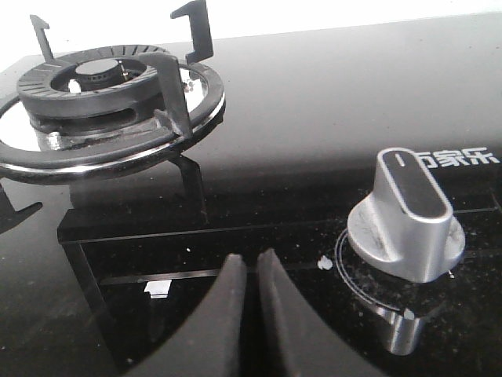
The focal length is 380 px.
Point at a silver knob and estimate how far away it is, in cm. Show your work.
Pixel: (409, 219)
Edge pixels: (387, 272), (432, 178)
Size in pixels = √((432 − 387)² + (272 − 178)²) = 104 px
True size ≈ 3.9 cm
Distance from the camera = focal length × true size / size in pixels = 380 × 3.9 / 104 = 14.2 cm
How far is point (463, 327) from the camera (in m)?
0.14
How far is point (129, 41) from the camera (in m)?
0.57
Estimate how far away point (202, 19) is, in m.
0.34
